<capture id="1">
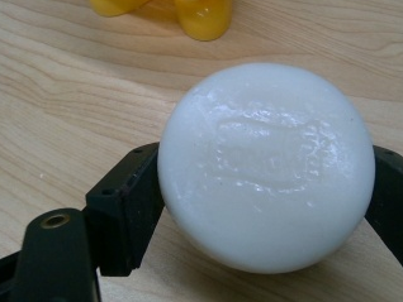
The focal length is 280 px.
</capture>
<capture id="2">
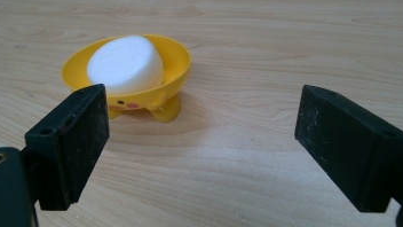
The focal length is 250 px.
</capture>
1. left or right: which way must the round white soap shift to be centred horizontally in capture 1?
left
